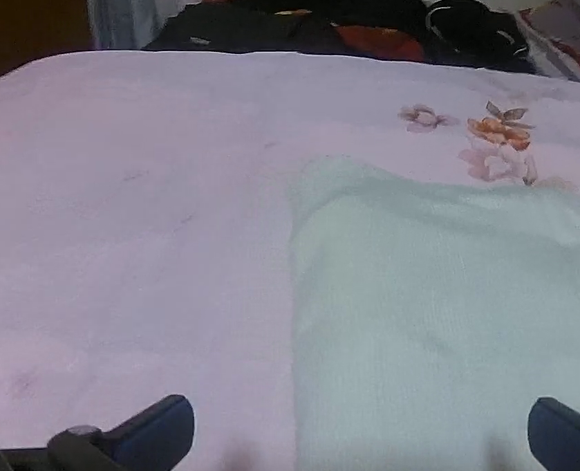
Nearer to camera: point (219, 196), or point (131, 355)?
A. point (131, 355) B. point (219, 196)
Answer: A
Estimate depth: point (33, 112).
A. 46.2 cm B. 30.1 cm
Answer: A
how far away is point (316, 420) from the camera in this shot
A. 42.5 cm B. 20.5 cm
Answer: B
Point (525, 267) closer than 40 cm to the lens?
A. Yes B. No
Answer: A
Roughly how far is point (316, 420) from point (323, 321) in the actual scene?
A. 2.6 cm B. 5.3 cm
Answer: B
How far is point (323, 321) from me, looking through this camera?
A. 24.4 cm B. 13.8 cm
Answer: A
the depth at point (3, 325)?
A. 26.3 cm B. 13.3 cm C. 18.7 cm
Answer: A
